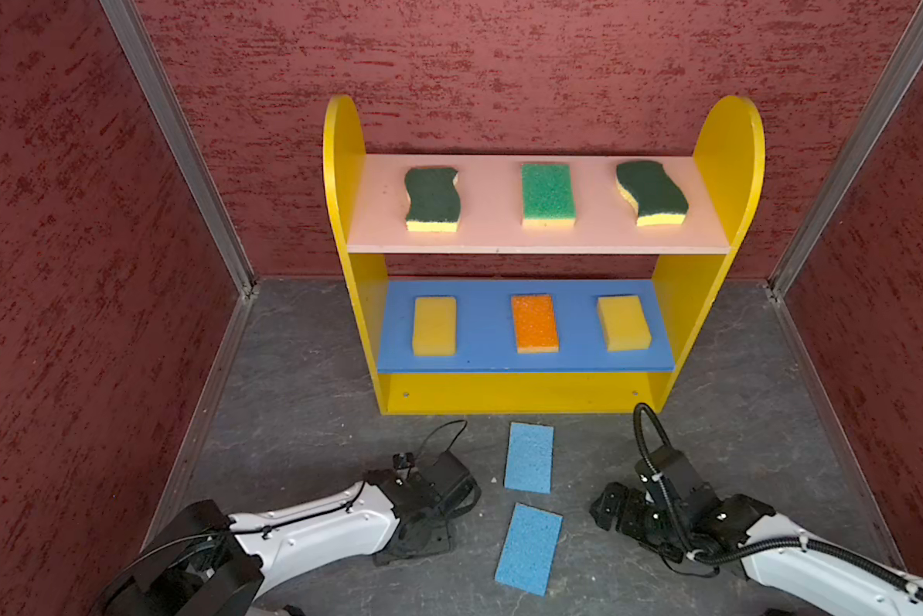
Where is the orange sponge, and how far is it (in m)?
(536, 327), 0.943 m
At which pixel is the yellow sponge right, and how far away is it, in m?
(626, 326), 0.937 m
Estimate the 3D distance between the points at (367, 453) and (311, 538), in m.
0.469
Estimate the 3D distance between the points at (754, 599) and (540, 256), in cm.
75.4
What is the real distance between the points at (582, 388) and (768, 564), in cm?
50.1
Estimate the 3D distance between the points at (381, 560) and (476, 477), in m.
0.232
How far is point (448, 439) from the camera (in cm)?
99.9
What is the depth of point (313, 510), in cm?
53.9
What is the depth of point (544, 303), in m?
0.981
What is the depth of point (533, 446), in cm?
97.2
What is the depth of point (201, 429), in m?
1.055
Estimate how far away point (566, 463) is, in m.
0.970
